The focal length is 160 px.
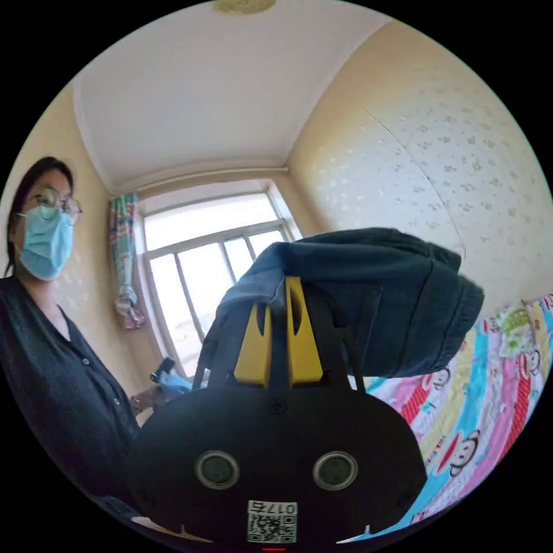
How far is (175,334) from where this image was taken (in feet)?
3.738

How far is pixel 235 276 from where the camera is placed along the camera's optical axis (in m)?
1.444

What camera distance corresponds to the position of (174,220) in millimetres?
1387

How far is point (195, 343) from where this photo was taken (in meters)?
1.187

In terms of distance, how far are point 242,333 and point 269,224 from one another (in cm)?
170.4

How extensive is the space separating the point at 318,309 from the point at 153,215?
1.912 m

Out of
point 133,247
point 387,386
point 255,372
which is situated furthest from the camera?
point 133,247

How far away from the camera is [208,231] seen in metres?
1.475

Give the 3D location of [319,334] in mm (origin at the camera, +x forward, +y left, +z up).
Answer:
(73, -21, -27)

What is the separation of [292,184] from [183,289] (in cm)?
163.3

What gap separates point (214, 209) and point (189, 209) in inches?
10.70

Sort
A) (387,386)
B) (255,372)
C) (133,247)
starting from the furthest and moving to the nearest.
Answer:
(133,247) > (387,386) > (255,372)

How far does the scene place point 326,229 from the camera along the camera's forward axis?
1.594m

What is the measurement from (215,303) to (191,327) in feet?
0.967

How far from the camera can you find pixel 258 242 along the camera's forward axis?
162.1 centimetres

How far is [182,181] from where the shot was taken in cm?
124.5

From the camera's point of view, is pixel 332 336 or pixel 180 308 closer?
pixel 332 336

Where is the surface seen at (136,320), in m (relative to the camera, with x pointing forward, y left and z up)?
(0.873, 1.015, -0.300)

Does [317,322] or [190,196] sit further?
[190,196]

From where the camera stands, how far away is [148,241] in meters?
1.247

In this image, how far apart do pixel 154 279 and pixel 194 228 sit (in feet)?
2.045

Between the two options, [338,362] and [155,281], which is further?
[155,281]

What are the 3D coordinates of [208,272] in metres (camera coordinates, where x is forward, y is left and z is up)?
(1.372, 0.616, 0.062)
